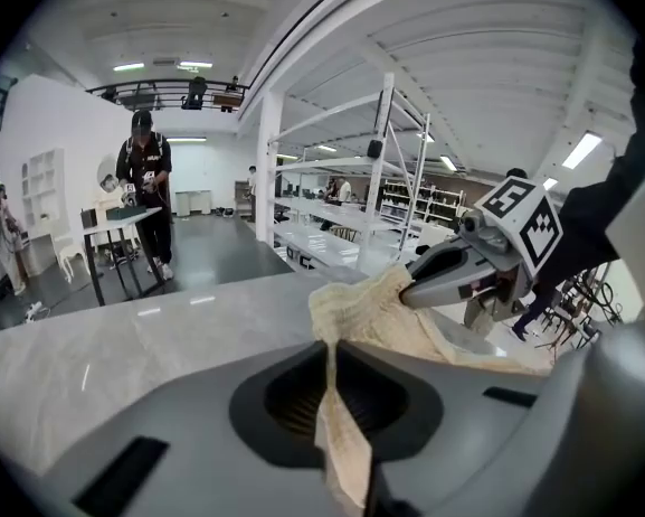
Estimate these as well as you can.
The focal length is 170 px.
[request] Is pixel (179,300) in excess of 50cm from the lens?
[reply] no
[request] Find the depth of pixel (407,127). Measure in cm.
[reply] about 108.2cm
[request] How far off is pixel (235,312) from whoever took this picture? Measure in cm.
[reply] about 24.4cm
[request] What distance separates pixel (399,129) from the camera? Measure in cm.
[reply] about 117.3cm
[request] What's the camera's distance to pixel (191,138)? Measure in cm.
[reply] about 332.2cm
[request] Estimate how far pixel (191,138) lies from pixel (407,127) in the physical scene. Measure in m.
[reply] about 5.256m
